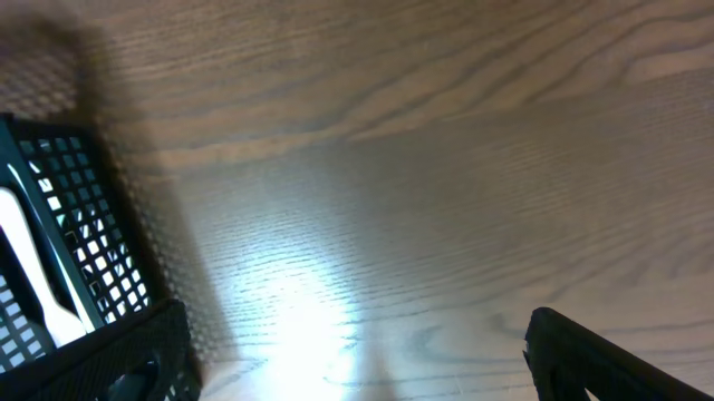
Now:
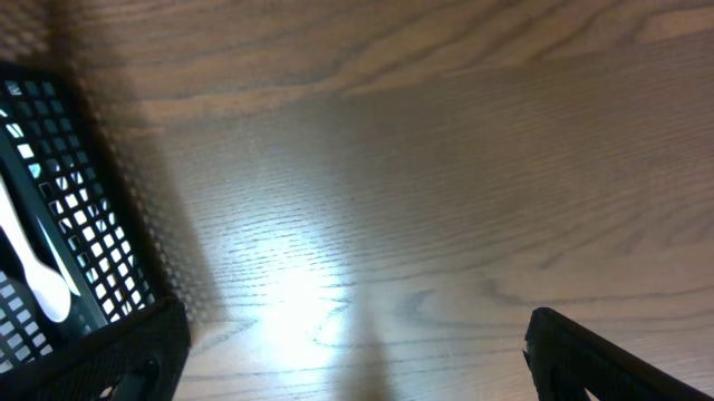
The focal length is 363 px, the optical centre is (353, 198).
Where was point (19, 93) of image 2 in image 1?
[50, 149]
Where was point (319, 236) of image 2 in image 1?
[328, 275]
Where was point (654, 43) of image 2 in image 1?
[640, 85]
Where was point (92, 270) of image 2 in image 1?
[110, 313]
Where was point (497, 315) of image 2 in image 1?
[506, 350]
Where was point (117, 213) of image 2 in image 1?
[134, 256]
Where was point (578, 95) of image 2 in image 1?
[572, 133]
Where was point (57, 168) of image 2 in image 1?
[80, 217]
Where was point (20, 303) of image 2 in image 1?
[39, 346]
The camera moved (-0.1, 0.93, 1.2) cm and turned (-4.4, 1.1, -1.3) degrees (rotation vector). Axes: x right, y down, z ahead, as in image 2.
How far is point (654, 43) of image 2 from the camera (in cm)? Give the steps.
Match in image 1: (640, 85)
Lens distortion: small
Without the rotation = (640, 85) rotated by (4.4, -1.1, 1.3) degrees = (639, 62)
Parallax in y = 62 − 43 = 19 px
Pixels from centre = 62 − 198 = -136 px
Depth = (focal length × move down − pixels from centre × move ahead) ÷ parallax = (363 × 0.93 − (-136) × 1.2) ÷ 19 = (337.59 − (-163.2)) ÷ 19 = 500.79 ÷ 19 = 26.4 cm
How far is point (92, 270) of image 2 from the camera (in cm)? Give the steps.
Match in image 1: (110, 313)
Lens distortion: small
Without the rotation = (110, 313) rotated by (4.4, -1.1, 1.3) degrees = (103, 279)
Parallax in x = 103 − 92 = 11 px
Pixels from centre = 103 − 353 = -250 px
Depth = (focal length × move right − pixels from centre × move ahead) ÷ parallax = (363 × (-0.1) − (-250) × 1.2) ÷ 11 = (-36.3 − (-300)) ÷ 11 = 263.7 ÷ 11 = 24.0 cm
